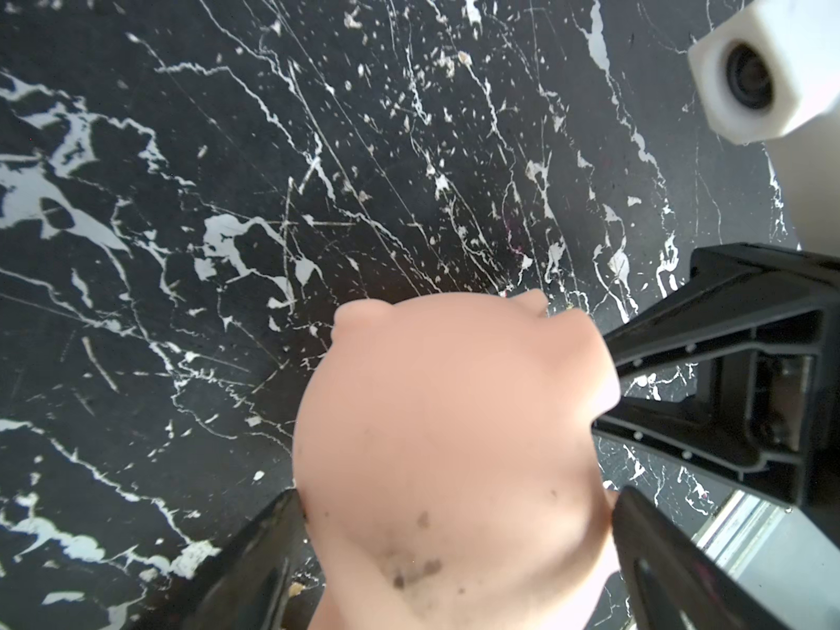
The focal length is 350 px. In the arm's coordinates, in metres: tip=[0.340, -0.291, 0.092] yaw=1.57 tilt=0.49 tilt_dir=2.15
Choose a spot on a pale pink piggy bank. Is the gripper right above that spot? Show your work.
Pale pink piggy bank: pixel (450, 426)
Going straight down, the gripper lands at: (461, 508)
Offset right in the image: about -0.005 m
Offset up in the image: about 0.026 m
Image right, in the arm's axes = (cos(yaw), sin(yaw)) = (cos(1.57), sin(1.57)) = (0.001, 1.000)
Image up, in the arm's axes = (-sin(yaw), cos(yaw)) = (-1.000, 0.001)
Move = offset right * image right + offset up * image up = -0.005 * (0.001, 1.000) + 0.026 * (-1.000, 0.001) = (-0.026, -0.005) m
Goal = tip + move = (0.340, -0.291) + (-0.026, -0.005) = (0.314, -0.296) m
Length of the move = sqrt((-0.026)^2 + (-0.005)^2) = 0.026 m
Lined up (within 0.02 m)? 0.026 >= 0.02, so no
